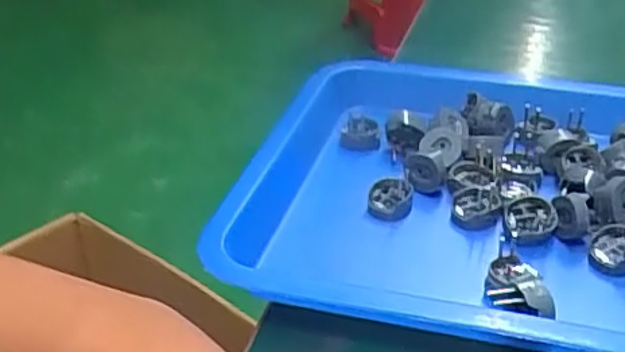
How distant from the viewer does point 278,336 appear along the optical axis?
0.371 meters

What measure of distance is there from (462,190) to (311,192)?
0.096 metres

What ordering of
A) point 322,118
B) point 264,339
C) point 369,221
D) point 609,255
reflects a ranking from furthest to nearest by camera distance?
point 322,118, point 369,221, point 609,255, point 264,339

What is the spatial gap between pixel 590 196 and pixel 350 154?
0.163m

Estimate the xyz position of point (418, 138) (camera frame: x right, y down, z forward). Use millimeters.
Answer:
(72, -26, 510)

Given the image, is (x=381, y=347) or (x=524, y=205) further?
(x=524, y=205)

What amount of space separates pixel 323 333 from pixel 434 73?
0.245 m

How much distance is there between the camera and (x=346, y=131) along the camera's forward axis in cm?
52.5

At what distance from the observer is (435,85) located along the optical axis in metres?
0.550

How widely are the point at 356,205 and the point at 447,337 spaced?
124mm

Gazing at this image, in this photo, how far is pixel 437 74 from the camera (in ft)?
1.788

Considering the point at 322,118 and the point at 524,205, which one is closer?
the point at 524,205

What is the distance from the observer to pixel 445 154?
19.04 inches

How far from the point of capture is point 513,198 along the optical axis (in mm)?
443

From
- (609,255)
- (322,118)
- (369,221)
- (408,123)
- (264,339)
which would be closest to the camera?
(264,339)

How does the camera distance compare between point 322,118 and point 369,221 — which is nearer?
point 369,221

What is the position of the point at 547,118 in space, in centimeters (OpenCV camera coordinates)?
(16.5, -4.1, 52.3)

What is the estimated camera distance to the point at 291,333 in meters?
0.375

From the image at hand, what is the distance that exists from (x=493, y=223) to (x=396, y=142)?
0.107 meters

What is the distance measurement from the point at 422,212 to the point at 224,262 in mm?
138

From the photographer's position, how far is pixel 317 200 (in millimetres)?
474

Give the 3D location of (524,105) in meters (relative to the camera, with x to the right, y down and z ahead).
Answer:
(0.152, -0.050, 0.534)

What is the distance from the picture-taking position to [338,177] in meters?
0.495
